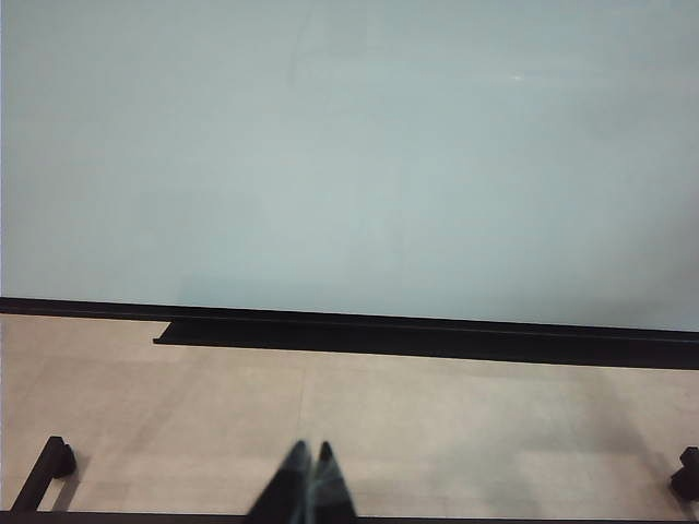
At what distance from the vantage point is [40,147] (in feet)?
1.583

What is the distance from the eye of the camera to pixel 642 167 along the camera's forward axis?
0.480 metres

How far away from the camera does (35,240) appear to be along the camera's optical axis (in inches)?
21.62

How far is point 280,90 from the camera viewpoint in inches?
17.30

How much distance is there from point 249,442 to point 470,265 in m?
0.296

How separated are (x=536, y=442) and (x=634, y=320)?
0.671 ft

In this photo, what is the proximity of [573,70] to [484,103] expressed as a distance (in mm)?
76

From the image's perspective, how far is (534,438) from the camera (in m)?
0.506

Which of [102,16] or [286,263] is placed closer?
[102,16]

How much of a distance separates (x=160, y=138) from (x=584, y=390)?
51.9cm

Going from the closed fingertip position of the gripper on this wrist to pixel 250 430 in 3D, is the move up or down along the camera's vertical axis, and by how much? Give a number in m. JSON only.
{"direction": "down", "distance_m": 0.128}

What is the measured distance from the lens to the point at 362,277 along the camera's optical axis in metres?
0.567

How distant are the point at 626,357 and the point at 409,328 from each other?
260mm

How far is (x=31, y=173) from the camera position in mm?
499

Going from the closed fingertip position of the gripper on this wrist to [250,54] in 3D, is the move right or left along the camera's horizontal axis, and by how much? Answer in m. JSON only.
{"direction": "left", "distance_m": 0.082}

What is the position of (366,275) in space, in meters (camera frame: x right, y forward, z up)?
(0.009, 0.565, -0.014)

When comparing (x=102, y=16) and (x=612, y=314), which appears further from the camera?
(x=612, y=314)

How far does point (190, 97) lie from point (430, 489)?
0.417m

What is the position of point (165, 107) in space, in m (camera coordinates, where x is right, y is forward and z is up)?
(-0.176, 0.454, 0.142)

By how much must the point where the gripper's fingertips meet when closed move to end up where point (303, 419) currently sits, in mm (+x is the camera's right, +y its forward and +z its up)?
(-48, 418, -124)

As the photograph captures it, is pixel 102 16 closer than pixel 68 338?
Yes

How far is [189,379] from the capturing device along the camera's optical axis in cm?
54.4

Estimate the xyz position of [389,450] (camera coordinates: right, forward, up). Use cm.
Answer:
(3.0, 48.5, -18.3)

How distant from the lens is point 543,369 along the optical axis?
0.573 m

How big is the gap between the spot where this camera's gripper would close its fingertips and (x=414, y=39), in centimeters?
38.7
